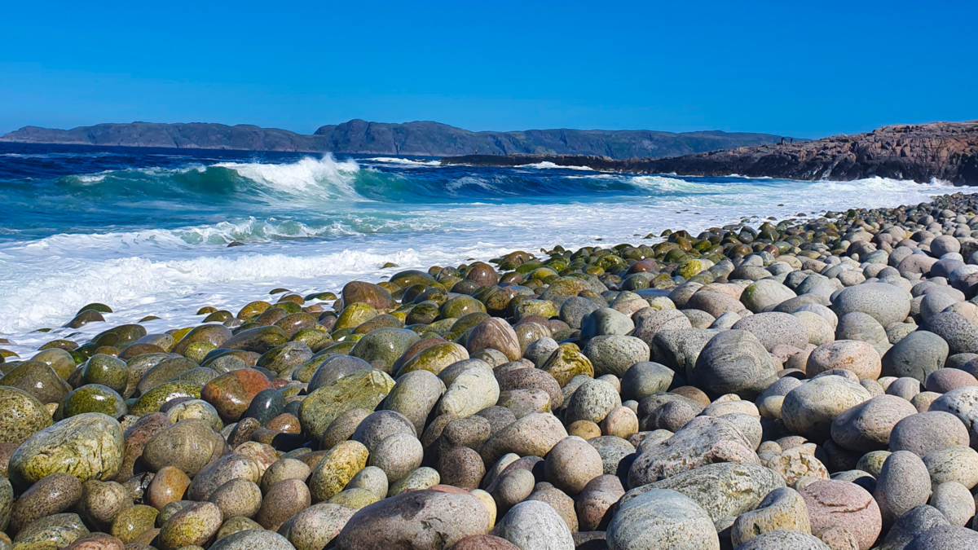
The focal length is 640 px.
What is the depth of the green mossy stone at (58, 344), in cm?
545.3
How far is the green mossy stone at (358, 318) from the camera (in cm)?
558.2
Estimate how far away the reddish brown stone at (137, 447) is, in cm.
294.7
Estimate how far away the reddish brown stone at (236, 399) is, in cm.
358.0
